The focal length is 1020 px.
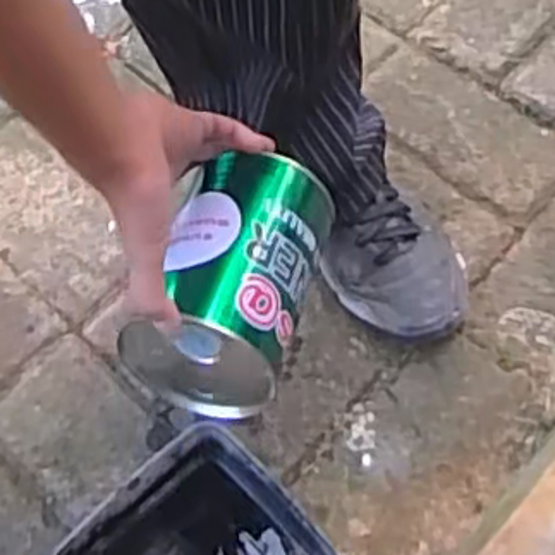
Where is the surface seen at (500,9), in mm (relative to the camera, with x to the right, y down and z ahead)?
(221, -265, 991)

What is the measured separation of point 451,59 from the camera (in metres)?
0.96

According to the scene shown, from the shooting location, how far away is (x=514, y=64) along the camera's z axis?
949 mm

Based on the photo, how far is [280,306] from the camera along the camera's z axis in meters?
0.61

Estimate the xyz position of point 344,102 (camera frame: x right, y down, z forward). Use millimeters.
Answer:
(51, -133, 761)

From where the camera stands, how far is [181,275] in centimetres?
62.3

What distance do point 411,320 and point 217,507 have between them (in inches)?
7.98

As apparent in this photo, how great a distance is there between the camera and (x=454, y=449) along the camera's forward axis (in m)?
0.79

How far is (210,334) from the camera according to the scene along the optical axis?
59.5 centimetres

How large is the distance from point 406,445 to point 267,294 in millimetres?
251

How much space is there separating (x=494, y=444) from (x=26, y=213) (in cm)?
44.4

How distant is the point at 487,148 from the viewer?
3.010ft

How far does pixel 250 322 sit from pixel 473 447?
27.8 centimetres

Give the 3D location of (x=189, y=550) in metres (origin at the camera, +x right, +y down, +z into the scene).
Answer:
(-0.062, 0.190, 0.741)

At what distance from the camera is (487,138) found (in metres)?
0.92

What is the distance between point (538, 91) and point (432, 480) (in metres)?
0.38

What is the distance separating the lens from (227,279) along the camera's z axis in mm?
610
